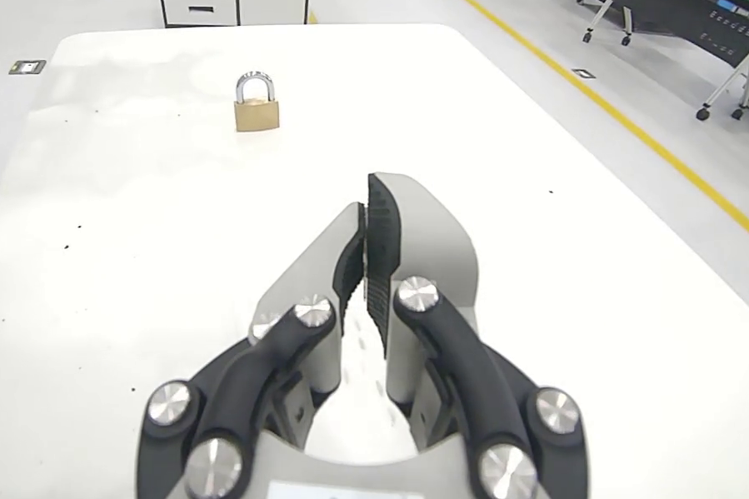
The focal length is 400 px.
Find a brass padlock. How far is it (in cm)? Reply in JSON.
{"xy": [253, 115], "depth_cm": 40.6}
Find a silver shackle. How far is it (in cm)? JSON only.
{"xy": [253, 75], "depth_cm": 39.0}
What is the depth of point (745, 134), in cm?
212.4
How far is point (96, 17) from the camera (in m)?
2.177
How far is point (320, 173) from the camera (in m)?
0.375
